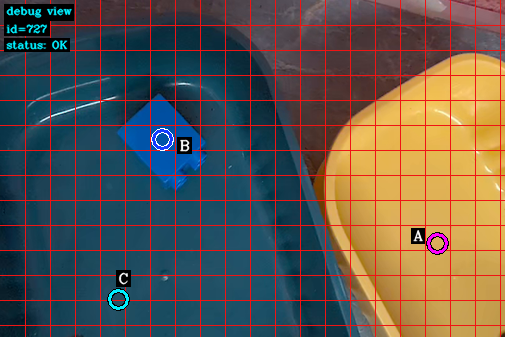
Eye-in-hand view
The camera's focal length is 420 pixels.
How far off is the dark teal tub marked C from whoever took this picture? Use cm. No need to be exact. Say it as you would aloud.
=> Twenty-four centimetres
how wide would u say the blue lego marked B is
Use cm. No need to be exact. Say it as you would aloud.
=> Four centimetres
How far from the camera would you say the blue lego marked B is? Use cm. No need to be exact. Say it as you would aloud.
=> Twenty-three centimetres
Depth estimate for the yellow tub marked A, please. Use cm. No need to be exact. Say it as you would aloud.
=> Twenty-nine centimetres
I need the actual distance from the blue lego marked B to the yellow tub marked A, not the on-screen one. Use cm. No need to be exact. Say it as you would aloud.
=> Twenty centimetres
